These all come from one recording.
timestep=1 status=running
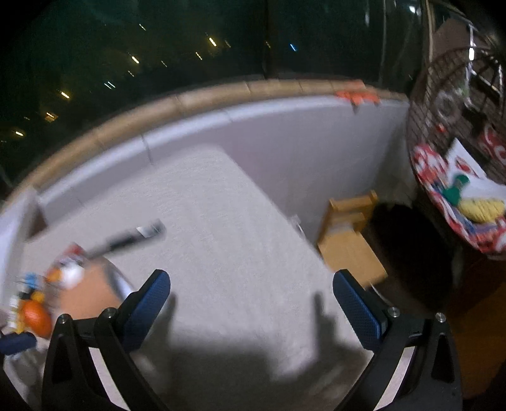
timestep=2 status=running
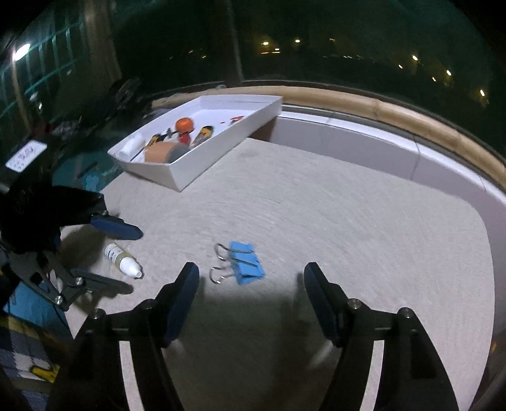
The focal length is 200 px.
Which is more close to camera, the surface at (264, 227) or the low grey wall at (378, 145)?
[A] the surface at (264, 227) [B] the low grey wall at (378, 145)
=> A
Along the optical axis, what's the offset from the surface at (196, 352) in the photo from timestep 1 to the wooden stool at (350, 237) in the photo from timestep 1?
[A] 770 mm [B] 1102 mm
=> A
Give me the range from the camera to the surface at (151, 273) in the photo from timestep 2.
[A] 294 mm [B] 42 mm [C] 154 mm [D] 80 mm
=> C
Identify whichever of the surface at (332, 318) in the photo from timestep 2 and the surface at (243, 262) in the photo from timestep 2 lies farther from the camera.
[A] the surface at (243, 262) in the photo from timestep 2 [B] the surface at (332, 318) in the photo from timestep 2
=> A
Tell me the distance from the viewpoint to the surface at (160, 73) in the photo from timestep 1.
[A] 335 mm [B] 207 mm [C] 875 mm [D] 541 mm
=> A
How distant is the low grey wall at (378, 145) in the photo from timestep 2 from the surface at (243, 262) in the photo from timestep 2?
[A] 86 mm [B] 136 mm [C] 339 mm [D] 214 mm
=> C
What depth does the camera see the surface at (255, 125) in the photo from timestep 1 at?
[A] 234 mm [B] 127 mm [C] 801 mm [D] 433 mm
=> D
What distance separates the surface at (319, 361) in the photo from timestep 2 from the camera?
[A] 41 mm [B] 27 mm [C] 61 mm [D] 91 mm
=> D
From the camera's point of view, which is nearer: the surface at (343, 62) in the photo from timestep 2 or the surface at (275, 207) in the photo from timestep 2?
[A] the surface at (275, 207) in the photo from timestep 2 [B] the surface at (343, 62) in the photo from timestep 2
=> A
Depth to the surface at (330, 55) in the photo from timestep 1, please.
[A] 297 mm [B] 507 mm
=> B
